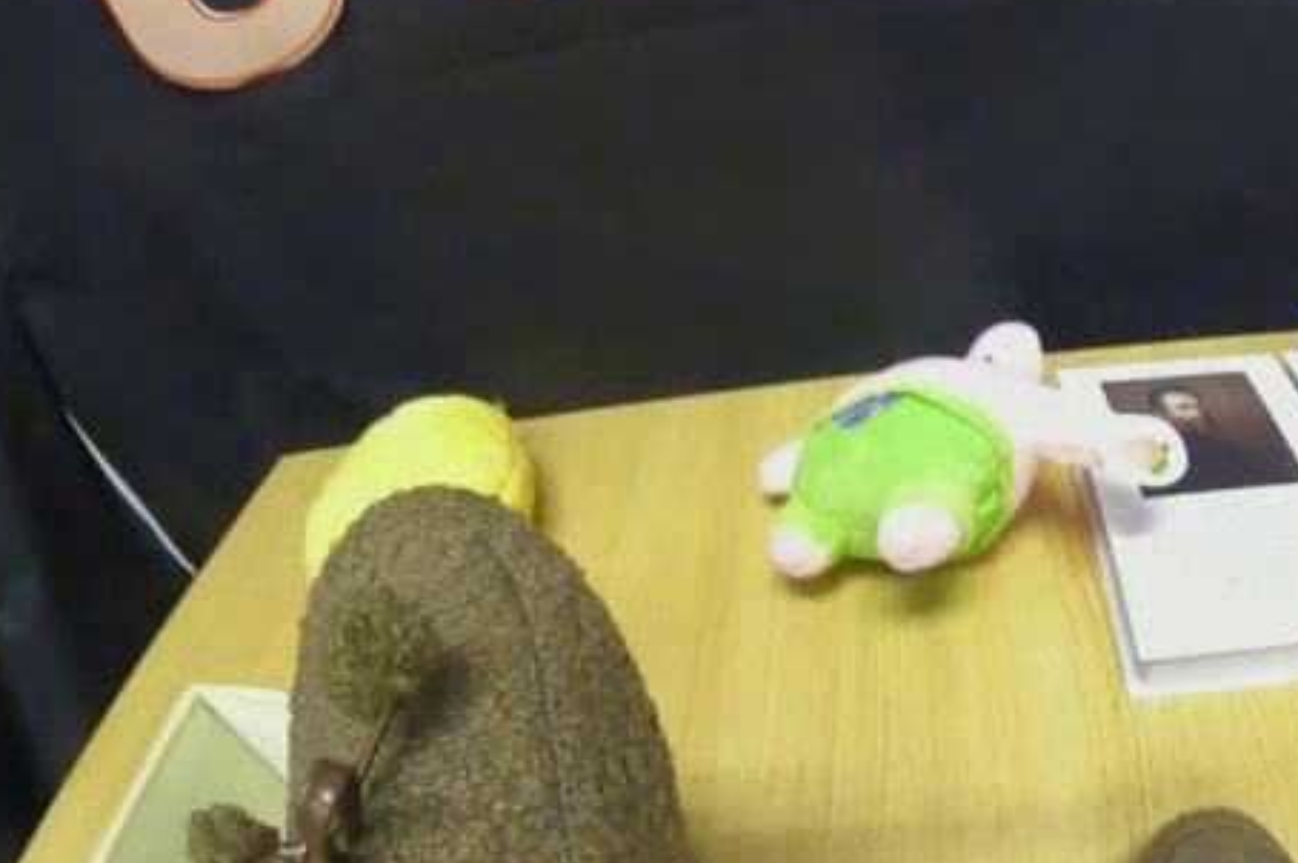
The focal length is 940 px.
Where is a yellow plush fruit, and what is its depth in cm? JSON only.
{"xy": [444, 438], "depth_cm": 60.8}
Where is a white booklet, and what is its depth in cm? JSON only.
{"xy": [1256, 590], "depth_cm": 39.6}
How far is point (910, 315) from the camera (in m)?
0.755
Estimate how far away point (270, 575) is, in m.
0.730
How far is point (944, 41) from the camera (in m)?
0.576
